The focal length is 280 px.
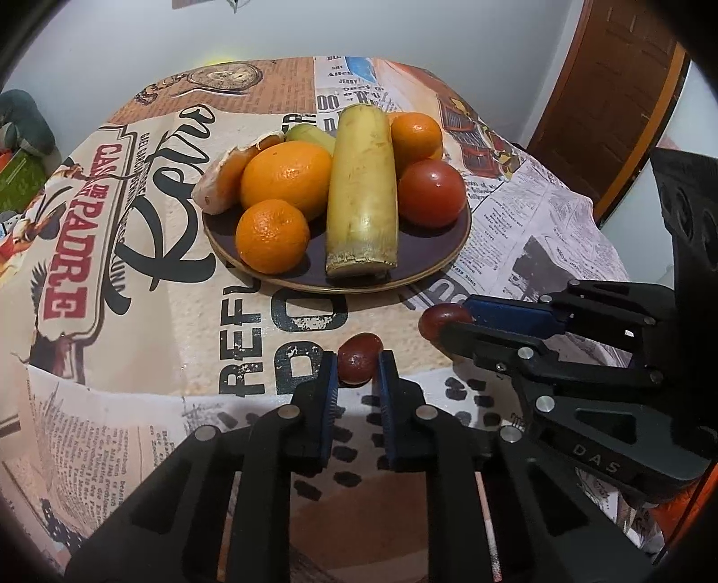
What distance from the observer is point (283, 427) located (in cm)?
7.1

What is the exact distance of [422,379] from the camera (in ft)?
0.43

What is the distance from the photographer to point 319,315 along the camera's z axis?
0.475 ft

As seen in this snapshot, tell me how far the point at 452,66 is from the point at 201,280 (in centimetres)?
164.8

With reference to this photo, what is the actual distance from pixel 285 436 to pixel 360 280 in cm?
8.5

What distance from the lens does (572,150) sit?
52.53 inches

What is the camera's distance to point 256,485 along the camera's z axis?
1.92 inches

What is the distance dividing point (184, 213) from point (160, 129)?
187mm

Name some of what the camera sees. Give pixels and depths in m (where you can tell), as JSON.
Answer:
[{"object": "wooden door", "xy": [619, 90]}, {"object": "brown plate", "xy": [341, 287], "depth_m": 0.133}, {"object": "red tomato", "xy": [431, 193], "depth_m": 0.156}]

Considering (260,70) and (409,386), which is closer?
(409,386)

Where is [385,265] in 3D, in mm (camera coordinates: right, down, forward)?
(12, -11, 122)

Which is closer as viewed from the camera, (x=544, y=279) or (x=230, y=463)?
(x=230, y=463)

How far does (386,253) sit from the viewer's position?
120 millimetres

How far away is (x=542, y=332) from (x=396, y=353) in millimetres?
78

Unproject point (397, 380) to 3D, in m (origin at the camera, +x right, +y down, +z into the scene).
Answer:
(0.014, 0.033, 0.097)

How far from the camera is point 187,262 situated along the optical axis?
146mm

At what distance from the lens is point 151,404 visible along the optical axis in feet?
0.33

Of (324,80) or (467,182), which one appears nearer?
(467,182)
